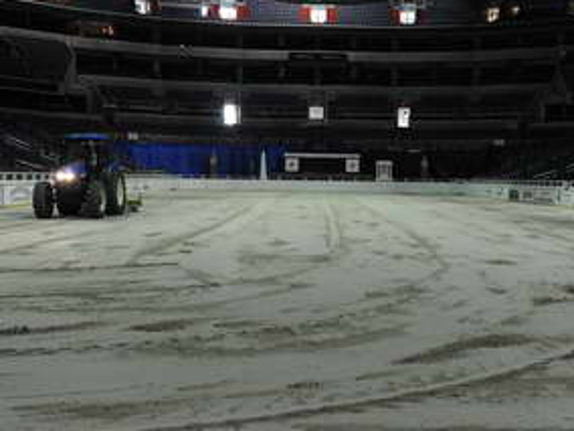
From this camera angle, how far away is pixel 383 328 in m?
6.06

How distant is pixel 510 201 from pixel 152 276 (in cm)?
3254

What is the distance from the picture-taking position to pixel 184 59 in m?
60.9

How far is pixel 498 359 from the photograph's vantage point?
199 inches

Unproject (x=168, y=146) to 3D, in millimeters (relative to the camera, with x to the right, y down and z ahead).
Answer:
(-9902, -5730, 58868)

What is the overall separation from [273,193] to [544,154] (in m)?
21.8

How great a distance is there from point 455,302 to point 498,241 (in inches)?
281

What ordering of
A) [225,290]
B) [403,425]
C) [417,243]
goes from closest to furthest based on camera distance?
[403,425]
[225,290]
[417,243]

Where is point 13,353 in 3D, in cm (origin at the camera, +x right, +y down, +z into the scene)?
(-213, 109, 539)

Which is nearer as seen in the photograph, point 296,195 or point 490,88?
point 296,195

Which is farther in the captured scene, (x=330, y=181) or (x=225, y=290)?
(x=330, y=181)

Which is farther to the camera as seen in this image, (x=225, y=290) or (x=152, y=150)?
(x=152, y=150)

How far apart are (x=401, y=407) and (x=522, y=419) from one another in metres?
0.73

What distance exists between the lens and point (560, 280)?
8866mm

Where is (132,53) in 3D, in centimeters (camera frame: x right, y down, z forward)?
(-1263, -1328, 5825)

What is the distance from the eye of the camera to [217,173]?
59042 mm

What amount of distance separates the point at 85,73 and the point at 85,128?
16.6 feet

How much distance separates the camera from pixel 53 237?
45.5ft

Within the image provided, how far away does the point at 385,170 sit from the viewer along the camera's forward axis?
185 feet

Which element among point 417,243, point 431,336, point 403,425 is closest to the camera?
point 403,425

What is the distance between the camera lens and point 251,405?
411cm

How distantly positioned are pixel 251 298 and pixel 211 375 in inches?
113

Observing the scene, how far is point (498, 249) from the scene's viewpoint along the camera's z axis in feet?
40.7
